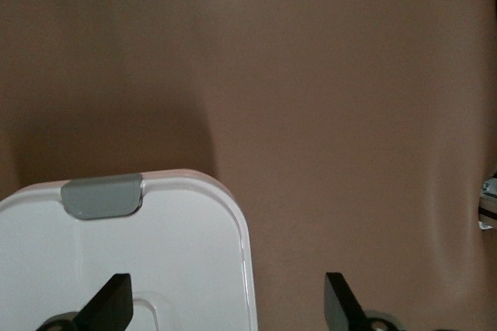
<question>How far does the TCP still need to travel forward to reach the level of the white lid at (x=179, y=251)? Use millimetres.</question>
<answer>115 millimetres</answer>
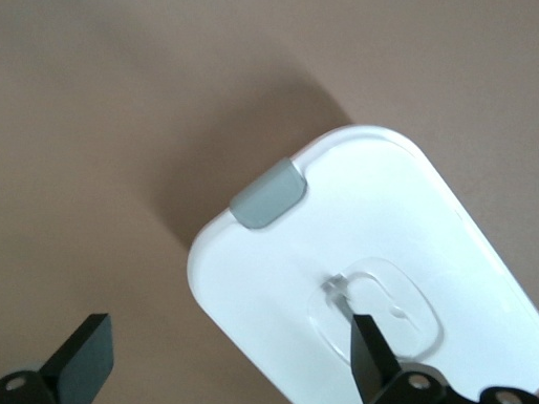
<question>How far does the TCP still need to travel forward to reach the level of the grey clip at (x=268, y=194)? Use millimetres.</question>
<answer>177 millimetres</answer>
